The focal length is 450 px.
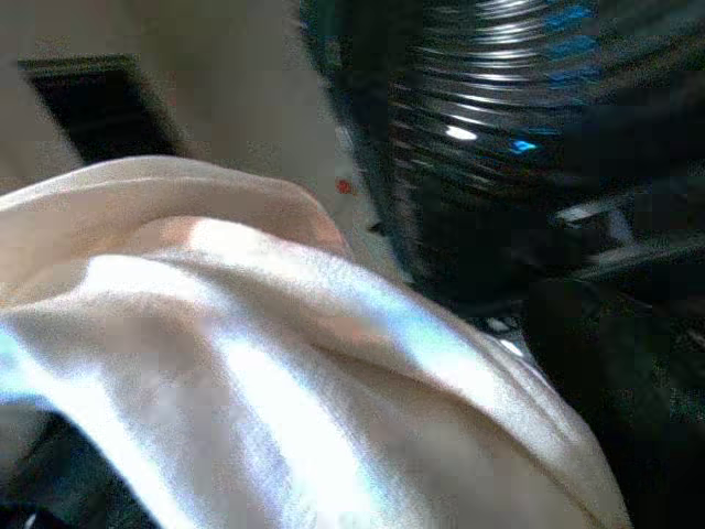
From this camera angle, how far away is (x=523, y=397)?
61mm

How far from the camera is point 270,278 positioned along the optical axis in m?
0.066

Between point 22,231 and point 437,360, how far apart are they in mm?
65

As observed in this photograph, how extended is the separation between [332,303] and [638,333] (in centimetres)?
4.7

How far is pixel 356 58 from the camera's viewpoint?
1.385ft

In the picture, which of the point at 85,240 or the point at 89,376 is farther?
the point at 85,240

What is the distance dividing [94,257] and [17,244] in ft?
0.036

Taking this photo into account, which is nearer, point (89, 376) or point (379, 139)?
point (89, 376)

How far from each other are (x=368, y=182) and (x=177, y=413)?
0.399 metres

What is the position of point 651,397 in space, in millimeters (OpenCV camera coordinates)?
(42, 19, 63)

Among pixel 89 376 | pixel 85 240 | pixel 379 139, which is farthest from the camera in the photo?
pixel 379 139

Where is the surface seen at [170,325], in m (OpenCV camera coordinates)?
(-0.024, 0.009, 0.058)

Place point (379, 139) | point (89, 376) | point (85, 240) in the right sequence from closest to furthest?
point (89, 376) < point (85, 240) < point (379, 139)

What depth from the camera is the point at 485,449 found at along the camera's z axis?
6.0 cm

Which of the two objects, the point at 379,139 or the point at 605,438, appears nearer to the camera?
the point at 605,438

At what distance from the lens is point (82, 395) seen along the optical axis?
0.166 feet

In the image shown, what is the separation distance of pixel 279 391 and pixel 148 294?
0.074 feet

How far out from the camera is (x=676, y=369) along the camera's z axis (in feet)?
0.200

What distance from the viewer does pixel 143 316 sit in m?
0.058

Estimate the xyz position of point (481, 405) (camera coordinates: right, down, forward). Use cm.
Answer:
(1.8, 2.0, 6.1)

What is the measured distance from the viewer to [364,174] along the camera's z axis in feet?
1.448

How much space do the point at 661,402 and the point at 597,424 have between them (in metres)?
0.010

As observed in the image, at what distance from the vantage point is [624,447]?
64mm
